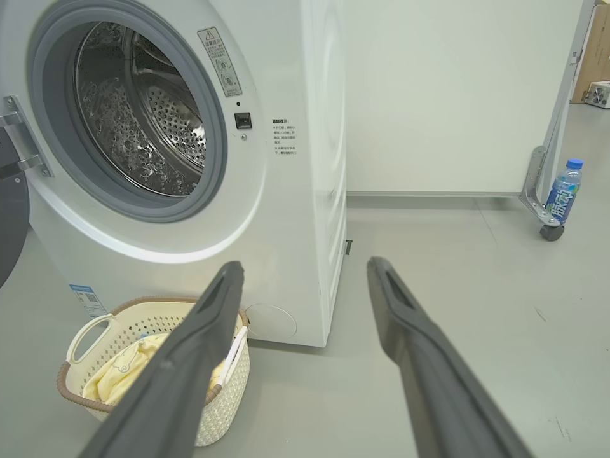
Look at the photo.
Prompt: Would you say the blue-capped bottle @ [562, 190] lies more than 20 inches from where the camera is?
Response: Yes.

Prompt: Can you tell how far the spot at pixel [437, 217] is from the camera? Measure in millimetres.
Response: The camera is 1051 millimetres from the spot at pixel [437, 217].

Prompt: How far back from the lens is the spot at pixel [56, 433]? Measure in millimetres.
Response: Around 535 millimetres.

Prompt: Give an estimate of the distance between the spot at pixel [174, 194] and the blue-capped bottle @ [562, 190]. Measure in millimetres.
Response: Straight line: 1051 millimetres.

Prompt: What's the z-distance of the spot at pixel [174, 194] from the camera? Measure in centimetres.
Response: Maybe 55.6 centimetres.

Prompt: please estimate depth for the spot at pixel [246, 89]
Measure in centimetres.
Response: The depth is 39.6 centimetres.

